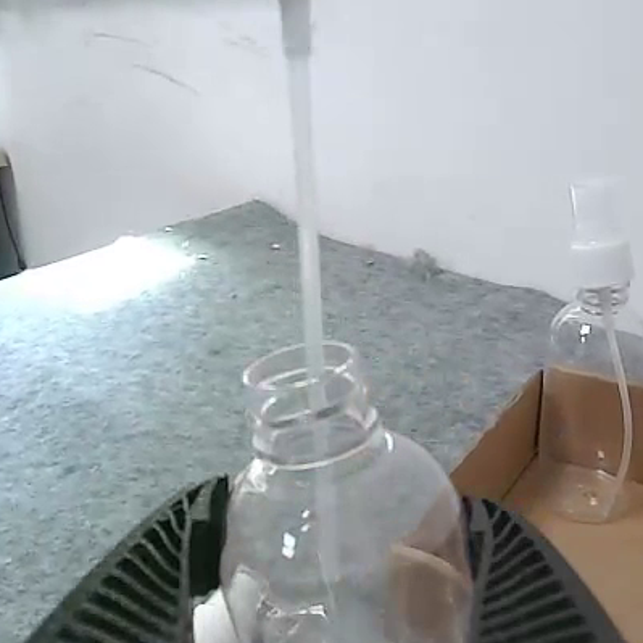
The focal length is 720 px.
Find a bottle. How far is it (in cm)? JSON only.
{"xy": [344, 558], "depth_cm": 11.2}
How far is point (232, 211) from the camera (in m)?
0.721
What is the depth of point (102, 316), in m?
0.528
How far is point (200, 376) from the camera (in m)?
0.447
